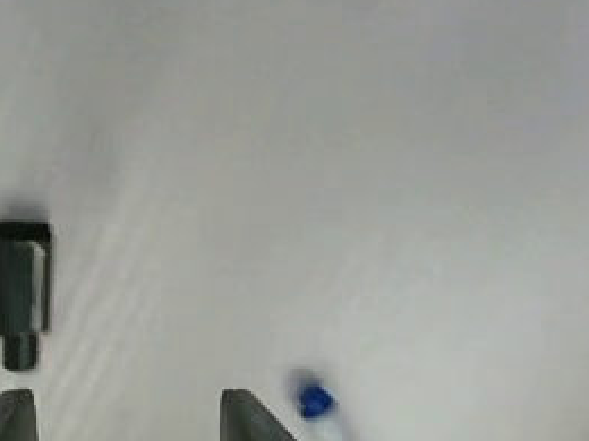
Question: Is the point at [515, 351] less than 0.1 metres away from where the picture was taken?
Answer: nope

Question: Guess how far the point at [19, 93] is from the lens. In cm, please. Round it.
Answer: Maybe 18 centimetres.

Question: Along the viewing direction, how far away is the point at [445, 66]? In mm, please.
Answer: It's roughly 211 millimetres from the lens.

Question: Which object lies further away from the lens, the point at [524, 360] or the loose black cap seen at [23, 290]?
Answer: I'd go with the point at [524, 360].

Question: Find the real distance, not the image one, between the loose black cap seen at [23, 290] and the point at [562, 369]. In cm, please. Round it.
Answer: roughly 15 centimetres

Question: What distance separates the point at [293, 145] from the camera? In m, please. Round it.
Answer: Roughly 0.21 metres.

